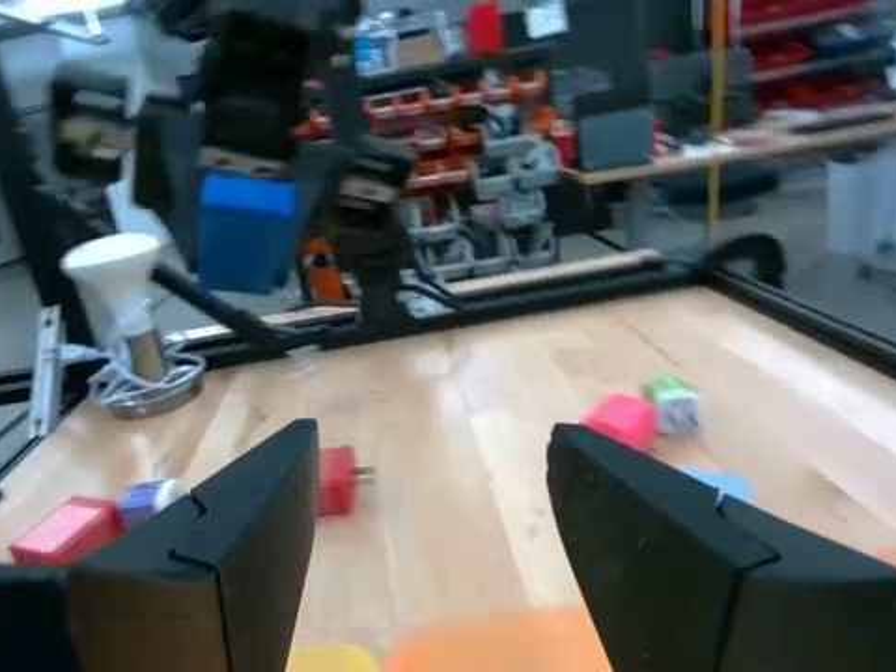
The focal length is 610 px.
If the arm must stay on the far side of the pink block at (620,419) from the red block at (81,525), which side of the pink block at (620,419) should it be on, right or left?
right

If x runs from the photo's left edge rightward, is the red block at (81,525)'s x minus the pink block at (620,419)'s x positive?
no

